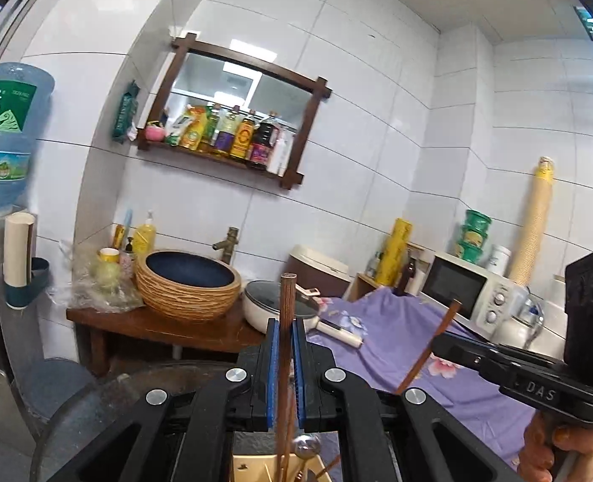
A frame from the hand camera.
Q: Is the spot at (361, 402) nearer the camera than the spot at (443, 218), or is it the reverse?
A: the spot at (361, 402)
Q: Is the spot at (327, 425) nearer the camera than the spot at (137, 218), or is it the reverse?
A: the spot at (327, 425)
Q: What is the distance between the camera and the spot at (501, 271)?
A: 94.9 centimetres
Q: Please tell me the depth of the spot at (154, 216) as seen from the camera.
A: 100.9 centimetres
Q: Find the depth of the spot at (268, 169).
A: 106.7 centimetres
